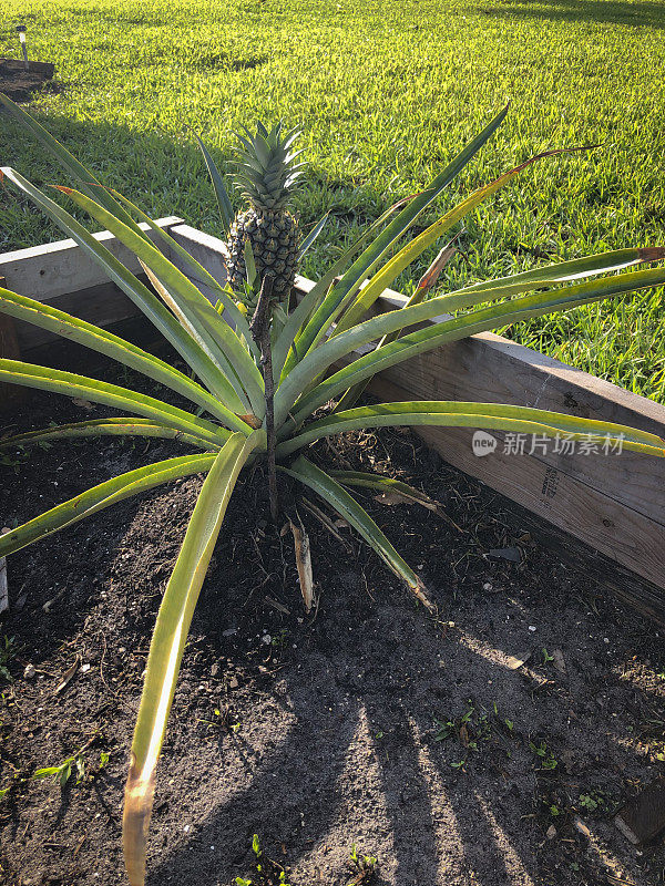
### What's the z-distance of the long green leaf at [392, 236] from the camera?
131.0 centimetres.

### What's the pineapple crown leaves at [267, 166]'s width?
10.5 centimetres.

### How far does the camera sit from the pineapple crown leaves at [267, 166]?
103.9 centimetres.

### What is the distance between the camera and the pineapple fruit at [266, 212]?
103.6 centimetres.

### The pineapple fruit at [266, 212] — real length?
23.1 centimetres.

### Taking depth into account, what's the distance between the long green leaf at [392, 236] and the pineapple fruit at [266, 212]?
33.0 centimetres.

